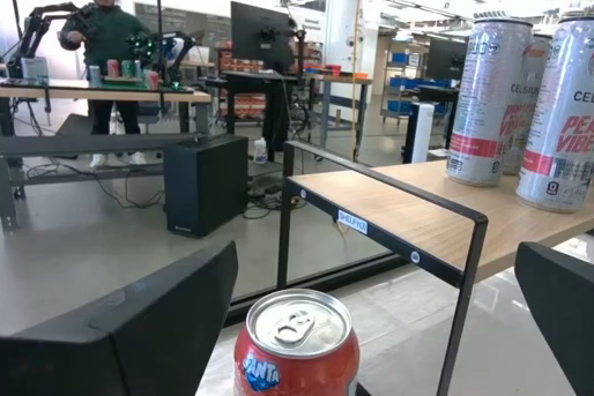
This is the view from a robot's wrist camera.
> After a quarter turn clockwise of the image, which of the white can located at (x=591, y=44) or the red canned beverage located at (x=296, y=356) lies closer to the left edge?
The red canned beverage.
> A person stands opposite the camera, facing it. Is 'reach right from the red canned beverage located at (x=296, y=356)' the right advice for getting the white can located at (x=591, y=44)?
No.
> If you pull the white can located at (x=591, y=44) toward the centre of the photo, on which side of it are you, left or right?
Left.
